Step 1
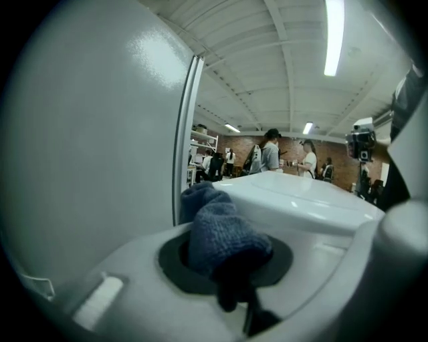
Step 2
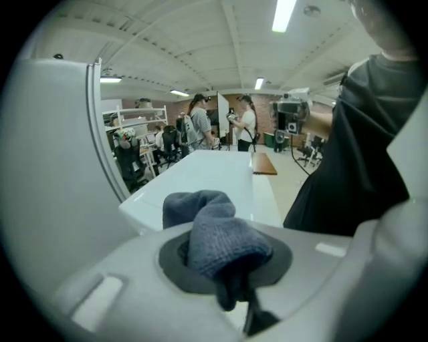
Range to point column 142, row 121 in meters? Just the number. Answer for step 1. 0.185
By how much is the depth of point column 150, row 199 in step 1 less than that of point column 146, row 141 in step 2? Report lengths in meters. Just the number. 2.240
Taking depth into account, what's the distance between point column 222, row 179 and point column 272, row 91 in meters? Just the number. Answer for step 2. 4.980
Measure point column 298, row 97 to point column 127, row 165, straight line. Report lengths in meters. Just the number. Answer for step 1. 3.214
